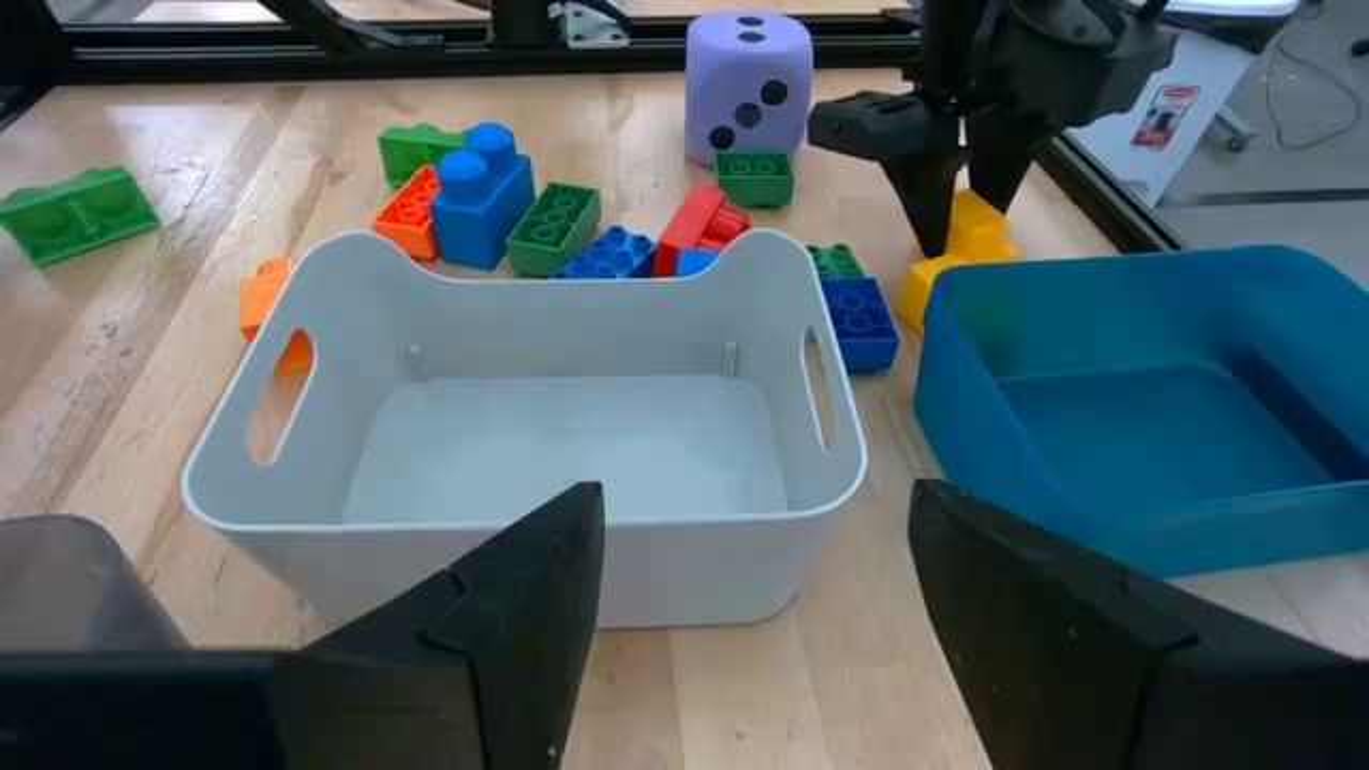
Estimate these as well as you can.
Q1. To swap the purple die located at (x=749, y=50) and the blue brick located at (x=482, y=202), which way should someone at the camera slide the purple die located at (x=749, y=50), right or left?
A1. Left

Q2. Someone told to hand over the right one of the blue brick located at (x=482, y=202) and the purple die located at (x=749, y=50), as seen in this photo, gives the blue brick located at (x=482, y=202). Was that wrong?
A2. Yes

